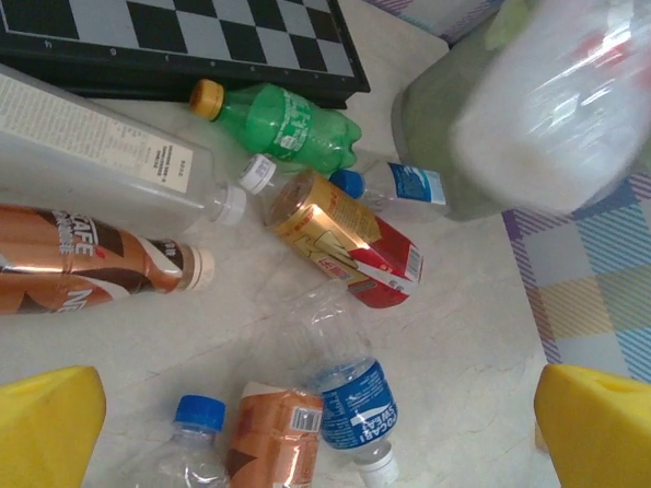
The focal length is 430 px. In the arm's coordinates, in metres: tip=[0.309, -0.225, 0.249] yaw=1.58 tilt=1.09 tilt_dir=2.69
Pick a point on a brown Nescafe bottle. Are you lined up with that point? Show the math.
Brown Nescafe bottle: pixel (41, 260)
Where the gripper would land if it went straight down: (68, 422)
Error right in the picture ≈ -0.042 m
Error up in the picture ≈ 0.071 m
Picture right, in the arm's axes = (cos(yaw), sin(yaw)) = (cos(1.58), sin(1.58)) = (-0.009, 1.000)
Picture up, in the arm's axes = (-sin(yaw), cos(yaw)) = (-1.000, -0.009)
Move = error right * picture right + error up * picture up = -0.042 * (-0.009, 1.000) + 0.071 * (-1.000, -0.009) = (-0.071, -0.043) m
Target = tip + move = (0.309, -0.225) + (-0.071, -0.043) = (0.238, -0.268) m
Distance to move = sqrt((-0.071)^2 + (-0.043)^2) = 0.083 m
Lined up (within 0.02 m)? 0.083 >= 0.02, so no
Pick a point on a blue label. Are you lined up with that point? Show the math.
Blue label: pixel (359, 408)
Where the gripper would land if it went straight down: (68, 422)
Error right in the picture ≈ 0.177 m
Error up in the picture ≈ 0.010 m
Picture right, in the arm's axes = (cos(yaw), sin(yaw)) = (cos(1.58), sin(1.58)) = (-0.009, 1.000)
Picture up, in the arm's axes = (-sin(yaw), cos(yaw)) = (-1.000, -0.009)
Move = error right * picture right + error up * picture up = 0.177 * (-0.009, 1.000) + 0.010 * (-1.000, -0.009) = (-0.012, 0.177) m
Target = tip + move = (0.309, -0.225) + (-0.012, 0.177) = (0.297, -0.048) m
Distance to move = sqrt((-0.012)^2 + 0.177^2) = 0.177 m
Lined up (within 0.02 m)? 0.177 >= 0.02, so no
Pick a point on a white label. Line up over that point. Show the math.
White label: pixel (13, 107)
Where the gripper would land if it went straight down: (68, 422)
Error right in the picture ≈ -0.076 m
Error up in the picture ≈ 0.151 m
Picture right, in the arm's axes = (cos(yaw), sin(yaw)) = (cos(1.58), sin(1.58)) = (-0.009, 1.000)
Picture up, in the arm's axes = (-sin(yaw), cos(yaw)) = (-1.000, -0.009)
Move = error right * picture right + error up * picture up = -0.076 * (-0.009, 1.000) + 0.151 * (-1.000, -0.009) = (-0.150, -0.077) m
Target = tip + move = (0.309, -0.225) + (-0.150, -0.077) = (0.159, -0.302) m
Distance to move = sqrt((-0.150)^2 + (-0.077)^2) = 0.169 m
Lined up before the move (within 0.02 m)? 0.169 >= 0.02, so no
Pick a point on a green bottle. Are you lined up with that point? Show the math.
Green bottle: pixel (271, 120)
Where the gripper would land if it went straight down: (68, 422)
Error right in the picture ≈ 0.087 m
Error up in the picture ≈ 0.226 m
Picture right, in the arm's axes = (cos(yaw), sin(yaw)) = (cos(1.58), sin(1.58)) = (-0.009, 1.000)
Picture up, in the arm's axes = (-sin(yaw), cos(yaw)) = (-1.000, -0.009)
Move = error right * picture right + error up * picture up = 0.087 * (-0.009, 1.000) + 0.226 * (-1.000, -0.009) = (-0.227, 0.085) m
Target = tip + move = (0.309, -0.225) + (-0.227, 0.085) = (0.082, -0.140) m
Distance to move = sqrt((-0.227)^2 + 0.085^2) = 0.242 m
Lined up (within 0.02 m)? 0.242 >= 0.02, so no
